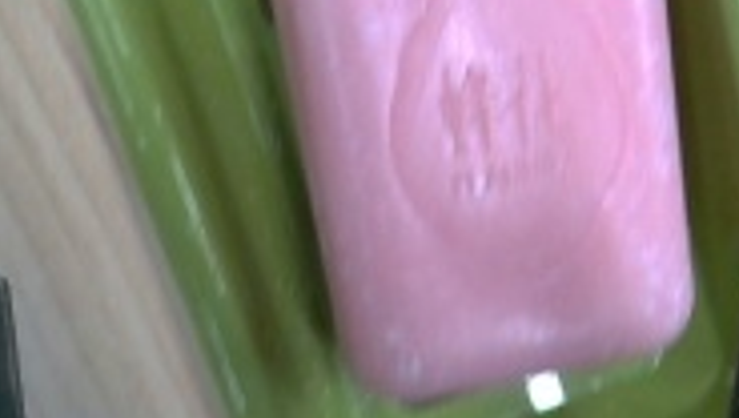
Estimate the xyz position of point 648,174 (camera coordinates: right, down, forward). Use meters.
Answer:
(0.039, -0.004, 0.125)

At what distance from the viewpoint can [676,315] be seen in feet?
0.42

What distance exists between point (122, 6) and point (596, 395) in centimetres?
10.2

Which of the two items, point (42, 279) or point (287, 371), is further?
point (42, 279)

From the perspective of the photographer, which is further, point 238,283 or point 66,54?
point 66,54

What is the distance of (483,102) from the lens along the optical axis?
0.12m

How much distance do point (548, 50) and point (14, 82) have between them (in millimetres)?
91

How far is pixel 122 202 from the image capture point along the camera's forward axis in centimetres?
15.5

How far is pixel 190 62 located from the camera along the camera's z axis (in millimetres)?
127

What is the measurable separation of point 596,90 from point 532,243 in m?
0.02

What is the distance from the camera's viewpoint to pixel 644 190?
0.408ft

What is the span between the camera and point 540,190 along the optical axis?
12.2 centimetres

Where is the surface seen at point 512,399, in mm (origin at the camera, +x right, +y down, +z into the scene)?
(25, 34, 154)

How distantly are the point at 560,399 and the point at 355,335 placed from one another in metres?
0.05

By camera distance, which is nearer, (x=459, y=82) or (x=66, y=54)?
(x=459, y=82)

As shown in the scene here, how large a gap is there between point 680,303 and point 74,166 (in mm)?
103

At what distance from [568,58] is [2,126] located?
0.10 meters

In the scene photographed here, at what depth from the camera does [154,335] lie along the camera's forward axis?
0.16 m

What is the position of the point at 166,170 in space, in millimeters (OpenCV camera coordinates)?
(-28, -5, 121)

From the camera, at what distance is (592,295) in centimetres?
12.4

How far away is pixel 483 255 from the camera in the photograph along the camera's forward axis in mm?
122
